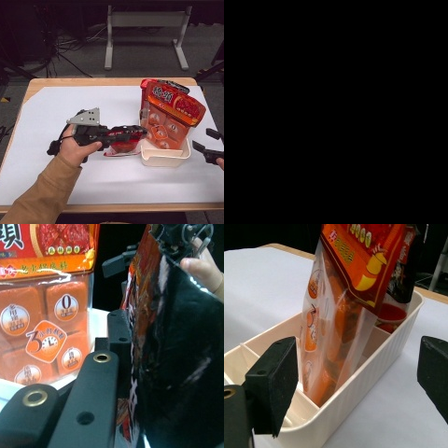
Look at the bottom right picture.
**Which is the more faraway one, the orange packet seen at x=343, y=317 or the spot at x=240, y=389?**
orange packet seen at x=343, y=317

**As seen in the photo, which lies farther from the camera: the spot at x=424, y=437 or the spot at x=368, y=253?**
spot at x=424, y=437

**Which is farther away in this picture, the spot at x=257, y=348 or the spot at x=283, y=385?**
spot at x=257, y=348

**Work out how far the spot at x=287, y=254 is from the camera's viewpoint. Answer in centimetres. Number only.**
61.6

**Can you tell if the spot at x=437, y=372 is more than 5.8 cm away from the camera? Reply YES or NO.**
YES

